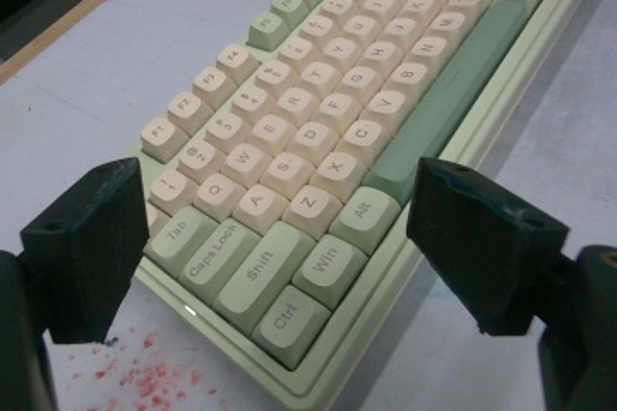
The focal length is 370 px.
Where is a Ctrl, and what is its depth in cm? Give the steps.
Pixel: (285, 333)
Opposite edges: (271, 354), (310, 298)
Size in the image = √((310 - 271)² + (354 - 298)²) = 68 px
Physical size ≈ 2.2 cm
Distance from the camera = focal length · physical size / size in the image = 370 · 2.2 / 68 = 12.0 cm
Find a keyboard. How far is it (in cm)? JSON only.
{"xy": [359, 86], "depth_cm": 16.5}
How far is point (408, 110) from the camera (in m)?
0.156
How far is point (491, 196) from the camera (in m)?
0.080
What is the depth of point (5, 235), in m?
0.227
